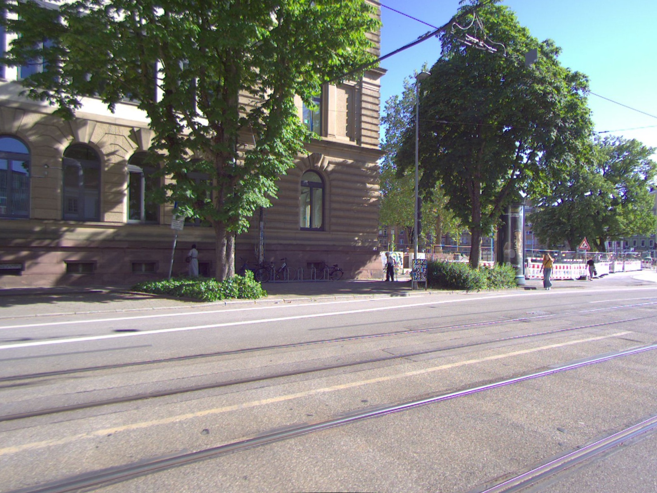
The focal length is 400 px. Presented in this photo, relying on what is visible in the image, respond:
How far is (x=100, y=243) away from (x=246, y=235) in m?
5.85

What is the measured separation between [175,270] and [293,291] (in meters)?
6.43

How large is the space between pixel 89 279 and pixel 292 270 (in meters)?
8.43

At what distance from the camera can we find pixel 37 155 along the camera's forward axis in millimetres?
15335

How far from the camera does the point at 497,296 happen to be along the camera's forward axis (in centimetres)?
1388

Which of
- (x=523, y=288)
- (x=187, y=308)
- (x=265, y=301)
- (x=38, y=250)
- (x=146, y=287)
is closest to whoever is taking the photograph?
(x=187, y=308)

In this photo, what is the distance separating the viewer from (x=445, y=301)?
12.3 m

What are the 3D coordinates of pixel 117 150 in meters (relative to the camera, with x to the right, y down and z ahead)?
(-8.53, -3.72, 16.63)

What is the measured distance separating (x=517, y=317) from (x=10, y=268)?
1701 cm

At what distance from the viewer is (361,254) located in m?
22.2

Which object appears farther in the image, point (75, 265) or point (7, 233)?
point (75, 265)

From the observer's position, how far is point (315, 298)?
12.8m

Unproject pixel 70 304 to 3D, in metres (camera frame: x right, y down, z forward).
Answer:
(-6.80, 1.46, 10.81)

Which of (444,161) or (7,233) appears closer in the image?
(7,233)

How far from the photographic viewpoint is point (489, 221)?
19143 millimetres

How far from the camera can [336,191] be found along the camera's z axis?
21474mm

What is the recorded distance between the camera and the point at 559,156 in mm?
16159

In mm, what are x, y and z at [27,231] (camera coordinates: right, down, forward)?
(-11005, -543, 15087)

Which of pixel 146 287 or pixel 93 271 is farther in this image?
pixel 93 271

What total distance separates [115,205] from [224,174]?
254 inches

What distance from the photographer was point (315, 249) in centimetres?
2079

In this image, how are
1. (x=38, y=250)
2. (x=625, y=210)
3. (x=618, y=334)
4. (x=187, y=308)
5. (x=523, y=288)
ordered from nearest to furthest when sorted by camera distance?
(x=618, y=334) → (x=187, y=308) → (x=38, y=250) → (x=523, y=288) → (x=625, y=210)

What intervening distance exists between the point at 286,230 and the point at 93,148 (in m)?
8.71
